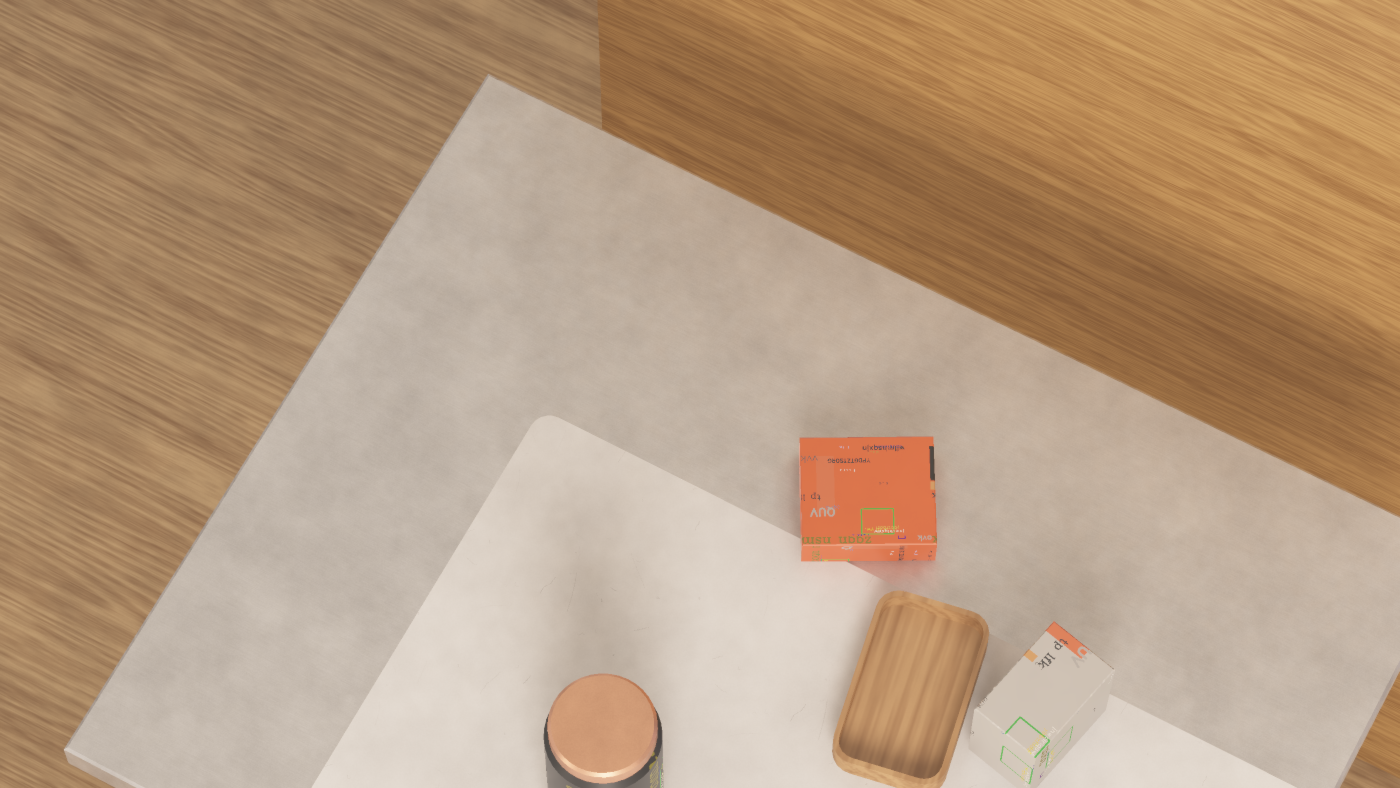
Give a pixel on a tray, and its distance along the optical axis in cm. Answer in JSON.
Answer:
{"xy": [910, 691], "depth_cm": 303.2}

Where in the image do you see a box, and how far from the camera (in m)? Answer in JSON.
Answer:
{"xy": [867, 499], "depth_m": 3.057}

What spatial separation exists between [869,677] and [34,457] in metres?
1.20

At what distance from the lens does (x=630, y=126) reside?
11.755 feet

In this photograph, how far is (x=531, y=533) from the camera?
10.097 feet

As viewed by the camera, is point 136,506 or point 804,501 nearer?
point 804,501

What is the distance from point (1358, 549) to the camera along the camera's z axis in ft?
10.09

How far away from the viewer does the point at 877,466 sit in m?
3.07

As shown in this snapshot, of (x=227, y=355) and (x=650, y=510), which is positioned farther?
(x=227, y=355)

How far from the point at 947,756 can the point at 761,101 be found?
62.5cm

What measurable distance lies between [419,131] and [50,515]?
18.26 inches

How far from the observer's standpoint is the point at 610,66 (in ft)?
11.52

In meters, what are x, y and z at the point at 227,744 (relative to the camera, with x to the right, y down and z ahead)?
(-0.295, 0.219, 3.021)

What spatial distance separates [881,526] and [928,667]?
0.307 ft

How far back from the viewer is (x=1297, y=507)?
10.125 ft

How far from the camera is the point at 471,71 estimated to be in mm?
4170

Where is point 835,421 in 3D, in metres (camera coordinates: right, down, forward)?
(0.087, 0.018, 3.110)

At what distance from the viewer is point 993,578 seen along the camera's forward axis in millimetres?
3066
